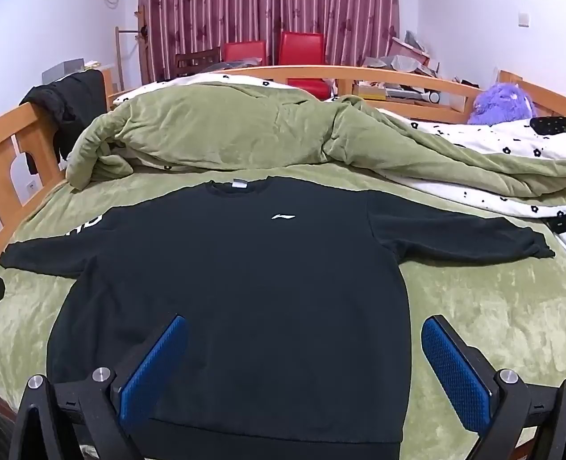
Question: Which lies at the greater depth: the spot at (424, 422) or the spot at (95, 77)?
Answer: the spot at (95, 77)

Question: Checking: how far is the spot at (293, 44) from the spot at (108, 232)? No need to be exact.
Answer: 203 cm

Question: Straight-line distance, the spot at (405, 81) to the spot at (451, 177)? No need to be exact.
Answer: 65 cm

Question: I want to know how far the spot at (95, 77) is from the spot at (424, 422). No need to be exact.
Answer: 150 cm

Question: Tell me the distance from the viewpoint to the spot at (405, 81). No need to be exact.
Answer: 99 cm

